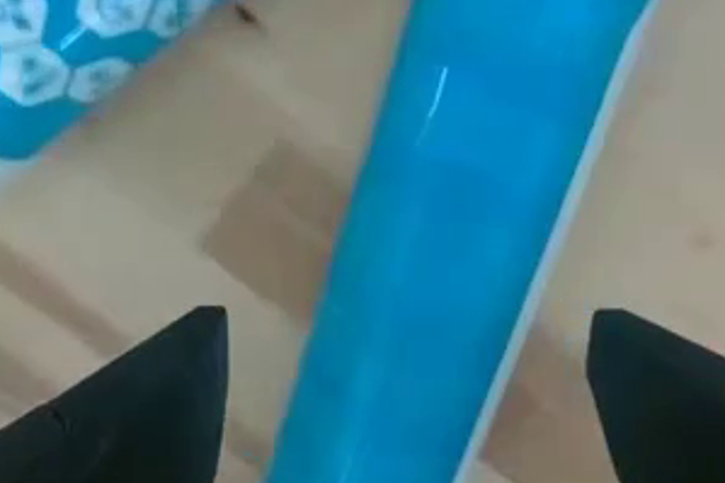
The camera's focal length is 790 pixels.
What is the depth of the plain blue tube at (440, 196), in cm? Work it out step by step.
Actual span ≈ 4.4 cm
Opposite edges: (362, 169), (561, 239)
Apparent span = √((561 - 362)² + (239 - 169)²) = 211 px
Distance from the camera = focal length × actual span / apparent span = 790 × 4.4 / 211 = 16.5 cm
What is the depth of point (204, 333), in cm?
9.5
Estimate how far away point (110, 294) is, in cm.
21.5
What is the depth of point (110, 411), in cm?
7.3
